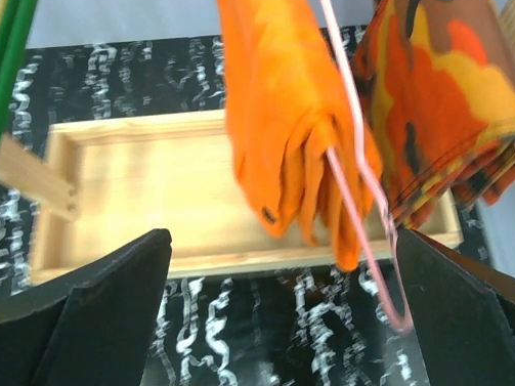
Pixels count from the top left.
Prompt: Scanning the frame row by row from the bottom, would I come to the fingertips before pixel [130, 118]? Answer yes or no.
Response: yes

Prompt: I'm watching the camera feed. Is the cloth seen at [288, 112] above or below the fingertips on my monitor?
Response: above

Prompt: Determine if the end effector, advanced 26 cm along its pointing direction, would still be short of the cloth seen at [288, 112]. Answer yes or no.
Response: no

